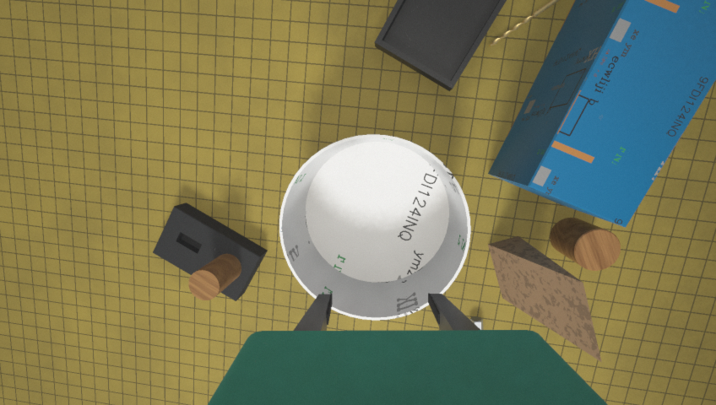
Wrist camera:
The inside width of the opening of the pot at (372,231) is 10.9 cm.
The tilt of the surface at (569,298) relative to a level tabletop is 75°.
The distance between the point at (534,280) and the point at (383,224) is 10.2 cm.
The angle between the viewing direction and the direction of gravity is 11°.
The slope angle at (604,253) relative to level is 0°.
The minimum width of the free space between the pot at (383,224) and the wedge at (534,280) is 3.3 cm.
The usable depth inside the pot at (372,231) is 4.8 cm.
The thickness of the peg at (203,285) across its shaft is 2.1 cm.
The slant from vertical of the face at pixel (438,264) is 3°.
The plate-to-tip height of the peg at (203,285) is 3.3 cm.
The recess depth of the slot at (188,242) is 0.7 cm.
